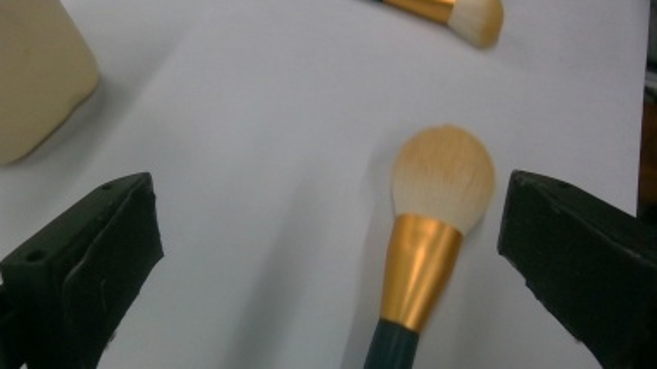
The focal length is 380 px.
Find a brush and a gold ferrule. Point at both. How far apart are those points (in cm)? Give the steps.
Brush: pixel (445, 168), depth ≈ 16.1 cm
Gold ferrule: pixel (425, 243), depth ≈ 15.5 cm
Offset across the image ≈ 3.3 cm
Depth offset = 16.1 − 15.5 = 0.6 cm
Straight-line distance = √(offset across the image² + depth offset²) = √(3.3² + 0.6²) = 3.4 cm
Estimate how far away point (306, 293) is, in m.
0.167
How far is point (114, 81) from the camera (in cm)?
22.3
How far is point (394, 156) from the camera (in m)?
0.199
